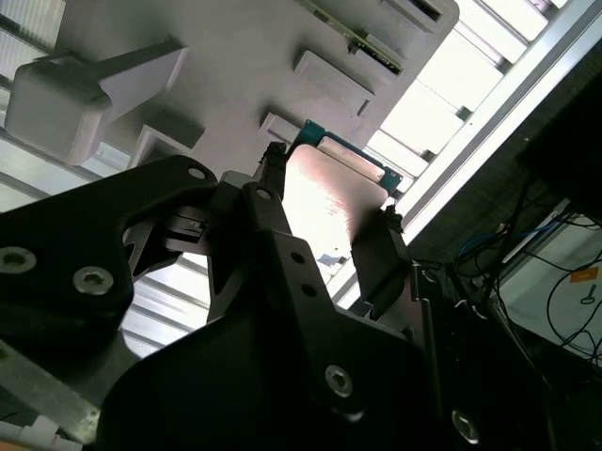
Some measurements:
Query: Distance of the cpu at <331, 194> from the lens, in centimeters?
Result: ~14.4 cm
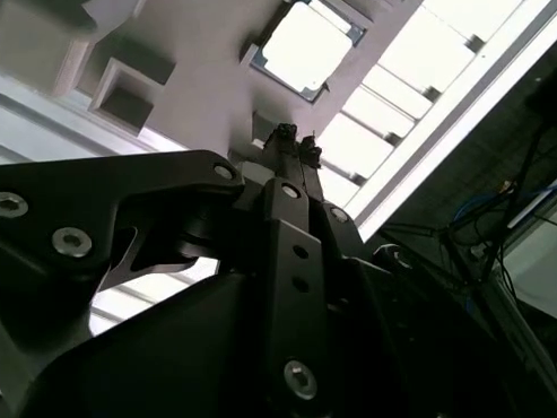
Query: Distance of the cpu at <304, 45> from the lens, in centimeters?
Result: ~26.4 cm
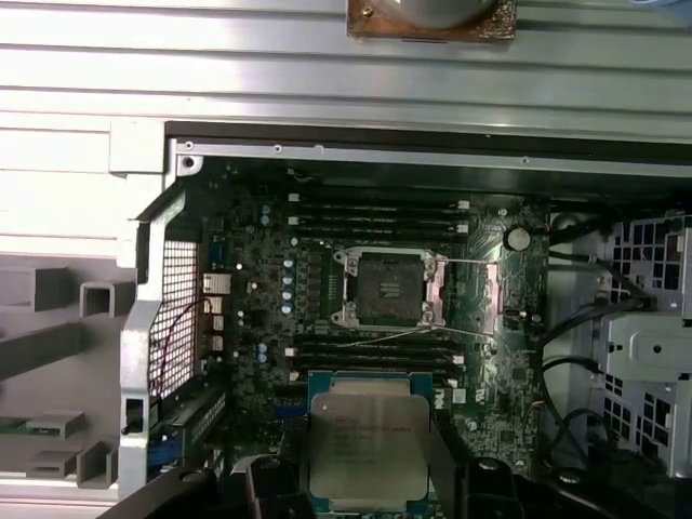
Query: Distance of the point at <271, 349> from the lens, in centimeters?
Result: ~38.9 cm
